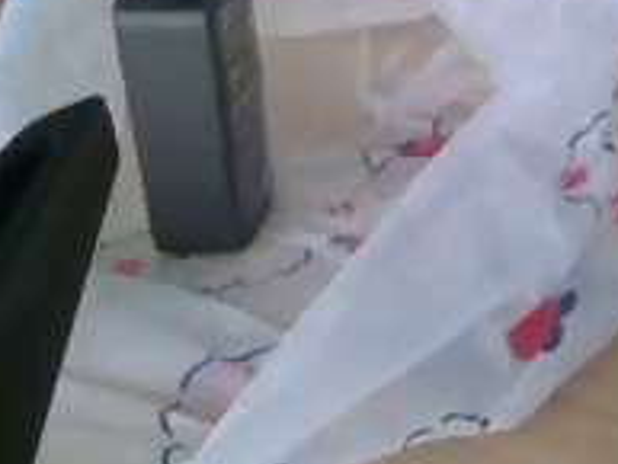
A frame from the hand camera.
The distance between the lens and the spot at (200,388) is 33.4 centimeters.
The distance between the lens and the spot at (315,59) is 53.3 centimeters.
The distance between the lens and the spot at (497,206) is 31.1 centimeters.
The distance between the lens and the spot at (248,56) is 41.0 centimeters.
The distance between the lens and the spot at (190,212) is 41.2 centimeters.
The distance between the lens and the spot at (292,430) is 28.0 centimeters.
